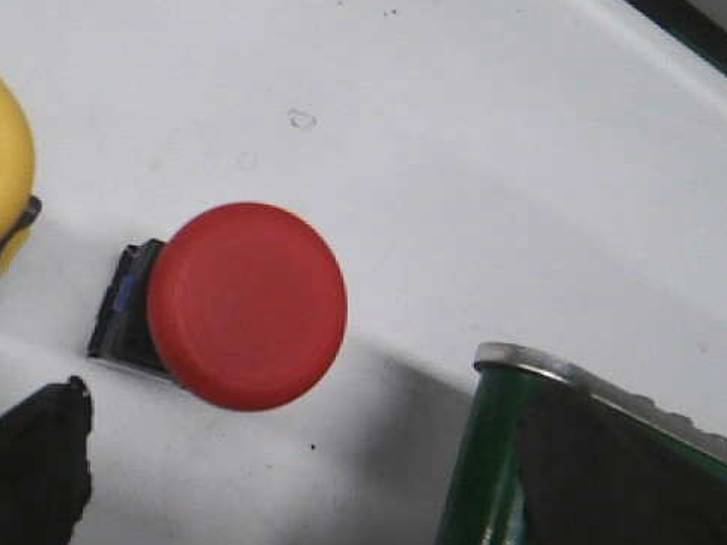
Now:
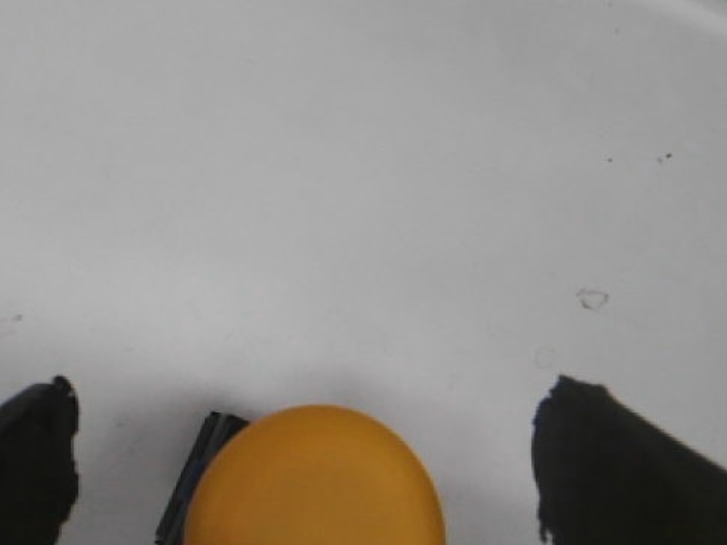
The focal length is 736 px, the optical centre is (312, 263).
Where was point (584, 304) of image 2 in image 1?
[293, 122]
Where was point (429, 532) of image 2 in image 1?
[15, 169]
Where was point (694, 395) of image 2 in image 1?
[376, 217]
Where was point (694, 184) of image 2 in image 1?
[412, 42]
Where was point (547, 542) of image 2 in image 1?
hidden
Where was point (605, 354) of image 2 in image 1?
[304, 169]
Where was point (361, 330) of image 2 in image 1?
[70, 101]
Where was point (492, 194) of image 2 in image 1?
[224, 8]
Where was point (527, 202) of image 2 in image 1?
[256, 22]
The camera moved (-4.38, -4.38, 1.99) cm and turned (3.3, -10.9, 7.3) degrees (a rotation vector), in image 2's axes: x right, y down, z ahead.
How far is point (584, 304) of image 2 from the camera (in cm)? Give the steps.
Match in image 1: (293, 122)
Lens distortion: small
Without the rotation = (293, 122) rotated by (-3.3, 10.9, -7.3) degrees = (418, 159)
Disparity in x = 418 - 584 = -166 px
Pixels from centre = 418 - 312 = 106 px
Depth = (focal length × move right - pixels from centre × move ahead) / disparity = (736 × (-4.38) - 106 × 1.99) / (-166) = (-3223.68 - 210.94) / (-166) = -3434.62 / (-166) = 20.7 cm
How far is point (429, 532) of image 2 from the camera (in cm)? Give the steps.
Match in image 1: (15, 169)
Lens distortion: small
Without the rotation = (15, 169) rotated by (-3.3, 10.9, -7.3) degrees = (162, 243)
Disparity in y = 243 - 532 = -289 px
Pixels from centre = 243 - 263 = -20 px
Depth = (focal length × move down - pixels from centre × move ahead) / disparity = (736 × (-4.38) - (-20) × 1.99) / (-289) = (-3223.68 - (-39.8)) / (-289) = -3183.88 / (-289) = 11.0 cm
